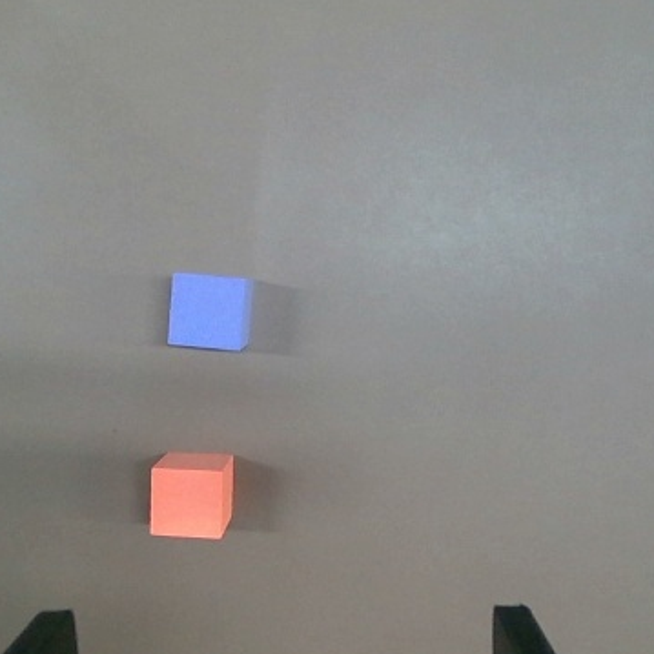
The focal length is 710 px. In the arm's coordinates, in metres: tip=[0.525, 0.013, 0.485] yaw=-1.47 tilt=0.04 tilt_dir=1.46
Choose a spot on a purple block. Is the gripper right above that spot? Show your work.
Purple block: pixel (210, 310)
Where the gripper would land: (336, 371)
Gap right in the image ~ -0.101 m
Gap up in the image ~ 0.059 m
Image right, in the arm's axes = (cos(yaw), sin(yaw)) = (cos(-1.47), sin(-1.47)) = (0.101, -0.995)
Image up, in the arm's axes = (-sin(yaw), cos(yaw)) = (0.995, 0.101)
Move = gap right * image right + gap up * image up = -0.101 * (0.101, -0.995) + 0.059 * (0.995, 0.101) = (0.049, 0.106) m
Goal = tip + move = (0.525, 0.013) + (0.049, 0.106) = (0.574, 0.119) m
Length of the move = sqrt(0.049**2 + 0.106**2) = 0.117 m
Lined up (within 0.02 m)? 0.117 >= 0.02, so no
